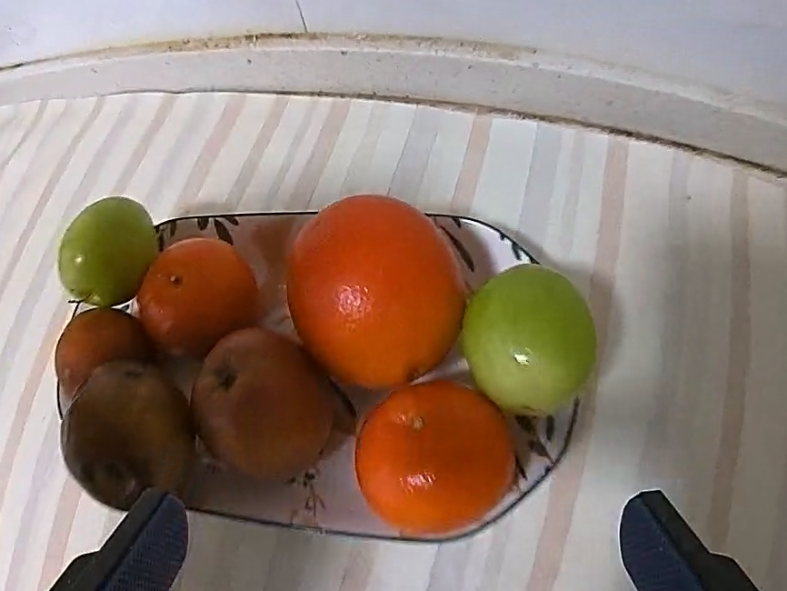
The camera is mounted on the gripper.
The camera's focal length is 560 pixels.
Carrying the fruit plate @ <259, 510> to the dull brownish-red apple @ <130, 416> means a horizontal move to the left in the frame.
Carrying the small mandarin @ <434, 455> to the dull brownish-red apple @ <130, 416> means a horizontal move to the left in the frame.
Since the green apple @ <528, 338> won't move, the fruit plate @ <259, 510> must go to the right in the image to meet it.
